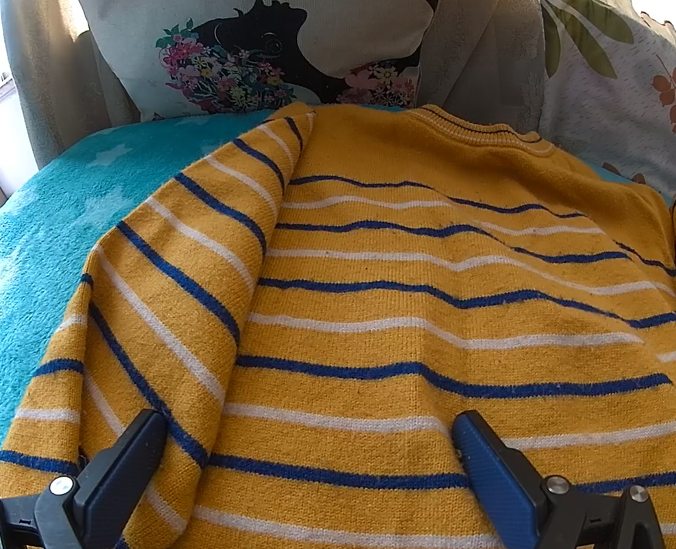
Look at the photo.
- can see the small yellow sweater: yes
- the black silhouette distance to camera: 0.234 m
